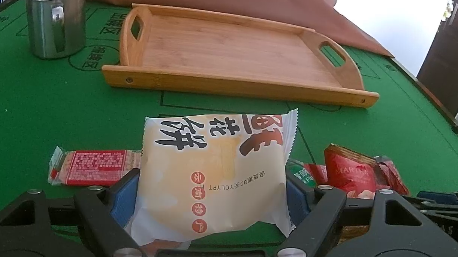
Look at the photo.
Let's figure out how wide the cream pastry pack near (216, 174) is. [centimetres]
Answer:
Best guess: 7.6 centimetres.
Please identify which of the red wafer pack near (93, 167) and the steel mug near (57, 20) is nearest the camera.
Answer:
That would be the red wafer pack.
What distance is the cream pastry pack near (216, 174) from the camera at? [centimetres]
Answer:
14.6 centimetres, roughly.
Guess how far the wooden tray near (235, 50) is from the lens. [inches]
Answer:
Approximately 17.1 inches.
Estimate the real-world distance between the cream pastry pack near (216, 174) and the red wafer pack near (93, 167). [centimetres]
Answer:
Just about 11.5 centimetres.
